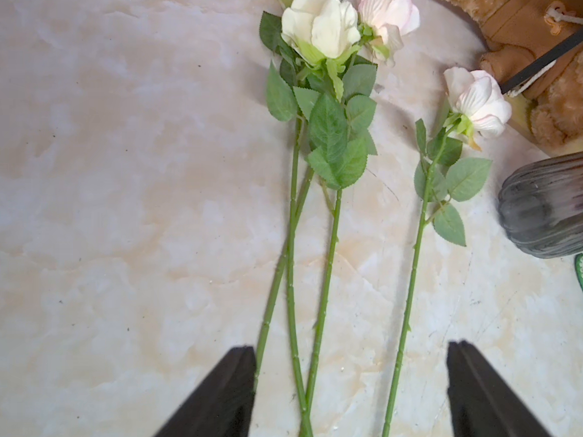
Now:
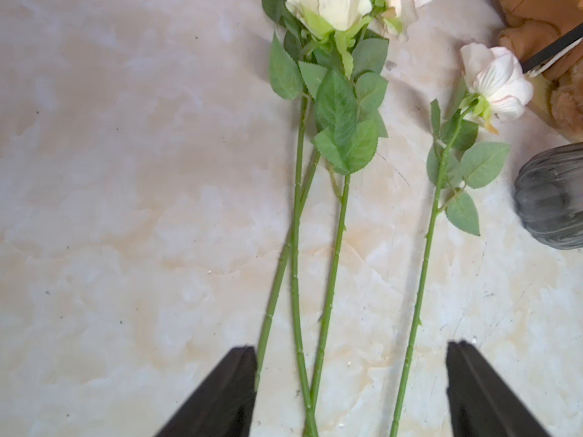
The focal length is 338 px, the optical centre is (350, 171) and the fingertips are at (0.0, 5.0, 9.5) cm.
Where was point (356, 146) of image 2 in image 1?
[347, 163]
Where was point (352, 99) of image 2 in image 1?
[343, 120]
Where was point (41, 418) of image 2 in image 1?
[53, 420]
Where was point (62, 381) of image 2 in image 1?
[73, 384]
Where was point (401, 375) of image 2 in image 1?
[392, 379]
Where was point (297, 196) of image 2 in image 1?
[292, 210]
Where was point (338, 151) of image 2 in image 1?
[330, 168]
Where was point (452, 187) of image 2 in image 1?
[438, 200]
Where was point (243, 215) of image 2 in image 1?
[242, 228]
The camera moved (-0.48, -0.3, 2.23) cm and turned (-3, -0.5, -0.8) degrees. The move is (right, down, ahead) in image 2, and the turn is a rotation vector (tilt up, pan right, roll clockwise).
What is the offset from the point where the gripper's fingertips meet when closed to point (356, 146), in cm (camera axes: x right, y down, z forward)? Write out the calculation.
Match in image 1: (347, 163)
Lens distortion: small
Without the rotation = (347, 163) rotated by (3, 0.5, 0.8) degrees = (350, 145)
Shift in x = 350 - 356 = -6 px, too small to triangulate
Estimated depth ~ 29.6 cm
Right of the camera ~ 0.6 cm
Down from the camera ~ -2.0 cm
Offset = (right, down, depth) - fingertips = (0.6, -2.0, 29.6) - (0.0, 5.0, 9.5) = (0.6, -7.0, 20.1) cm
Would the fingertips close on that exact spot? no
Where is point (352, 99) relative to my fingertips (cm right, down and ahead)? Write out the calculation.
Match in image 1: (343, 120)
Lens distortion: small
Without the rotation = (343, 120) rotated by (3, 0.5, 0.8) degrees = (347, 102)
Shift in x = 347 - 352 = -5 px, too small to triangulate
Estimated depth ~ 29.4 cm
Right of the camera ~ 0.2 cm
Down from the camera ~ -5.9 cm
Offset = (right, down, depth) - fingertips = (0.2, -5.9, 29.4) - (0.0, 5.0, 9.5) = (0.2, -10.9, 19.9) cm
Would the fingertips close on that exact spot? no
